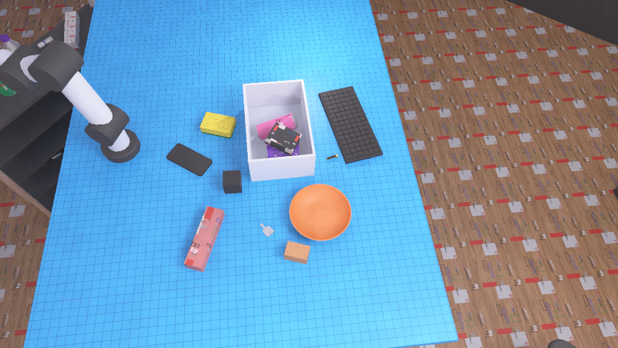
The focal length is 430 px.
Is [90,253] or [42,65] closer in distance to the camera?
[42,65]

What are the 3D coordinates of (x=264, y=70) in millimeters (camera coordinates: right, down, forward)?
(-165, -383, 1581)

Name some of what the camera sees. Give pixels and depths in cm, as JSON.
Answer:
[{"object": "box", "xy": [204, 239], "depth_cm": 120.6}, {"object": "keyboard", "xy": [350, 125], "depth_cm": 144.9}, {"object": "phone", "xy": [189, 159], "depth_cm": 137.1}]

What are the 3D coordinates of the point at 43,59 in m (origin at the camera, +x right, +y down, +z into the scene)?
(-0.651, -0.281, 1.040)

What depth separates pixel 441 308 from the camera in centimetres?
117.3

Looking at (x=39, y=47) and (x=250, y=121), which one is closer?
(x=250, y=121)

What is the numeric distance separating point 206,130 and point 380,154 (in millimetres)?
582

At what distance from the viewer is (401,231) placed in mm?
1281

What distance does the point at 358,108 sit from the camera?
1485 millimetres

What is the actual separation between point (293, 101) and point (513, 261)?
1.412 m

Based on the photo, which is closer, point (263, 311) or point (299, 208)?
point (263, 311)

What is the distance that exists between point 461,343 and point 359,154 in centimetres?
110.3

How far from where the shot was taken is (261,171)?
1.301 metres

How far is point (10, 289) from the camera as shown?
196.1cm

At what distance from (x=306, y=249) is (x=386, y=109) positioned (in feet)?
1.998

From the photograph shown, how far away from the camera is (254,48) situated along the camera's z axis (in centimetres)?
163.5

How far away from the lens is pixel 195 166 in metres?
1.359

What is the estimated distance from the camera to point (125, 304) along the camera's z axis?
1.150 meters
